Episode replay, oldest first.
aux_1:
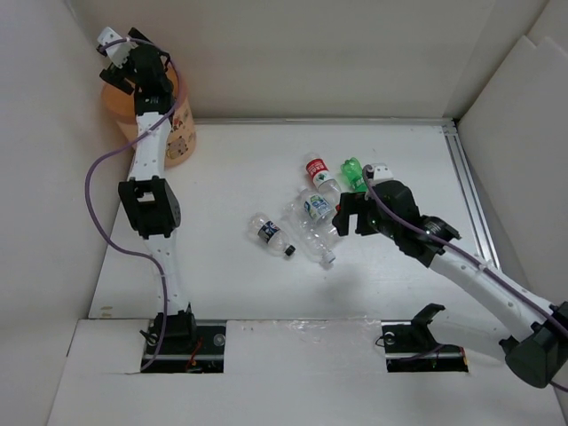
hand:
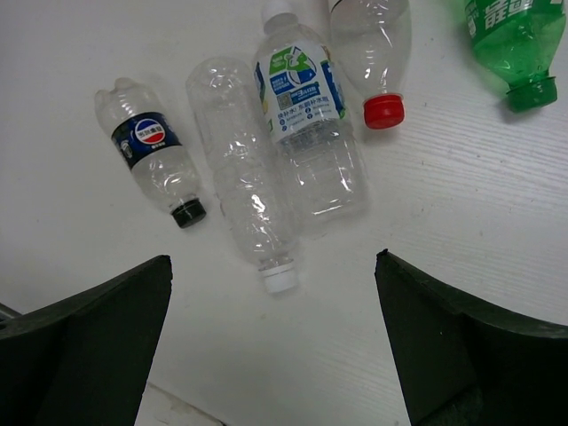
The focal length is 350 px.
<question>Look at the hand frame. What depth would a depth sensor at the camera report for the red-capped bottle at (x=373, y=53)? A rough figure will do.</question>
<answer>about 11 inches</answer>
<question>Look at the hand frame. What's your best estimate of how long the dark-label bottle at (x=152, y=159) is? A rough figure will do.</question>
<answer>about 6 inches</answer>
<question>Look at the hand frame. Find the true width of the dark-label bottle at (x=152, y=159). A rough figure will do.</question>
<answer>about 2 inches</answer>
